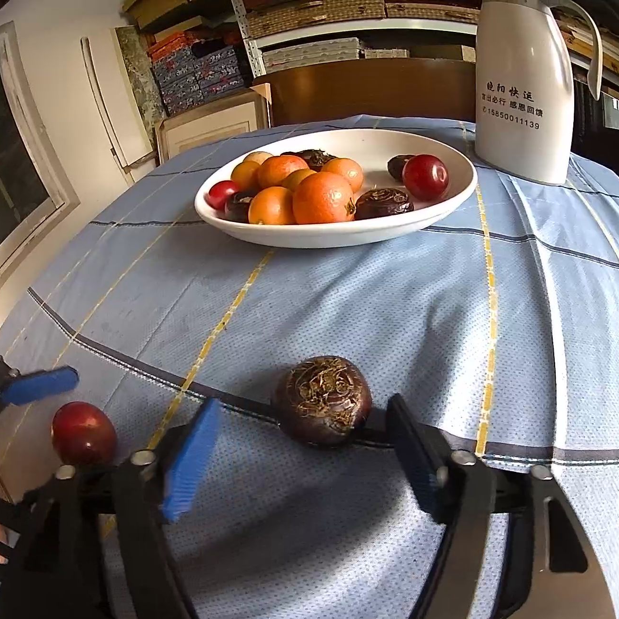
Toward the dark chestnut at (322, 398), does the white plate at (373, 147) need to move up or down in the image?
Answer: down
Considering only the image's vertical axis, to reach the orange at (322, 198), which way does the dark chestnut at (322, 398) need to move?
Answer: up
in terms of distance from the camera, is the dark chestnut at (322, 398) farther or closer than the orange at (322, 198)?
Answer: closer
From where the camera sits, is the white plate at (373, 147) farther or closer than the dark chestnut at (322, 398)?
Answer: farther
